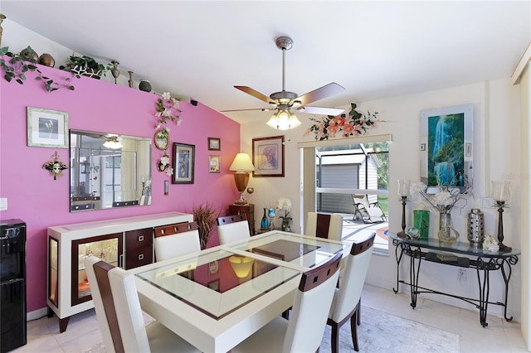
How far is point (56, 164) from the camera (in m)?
2.678
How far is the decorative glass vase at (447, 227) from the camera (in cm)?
280.3
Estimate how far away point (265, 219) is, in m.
4.148
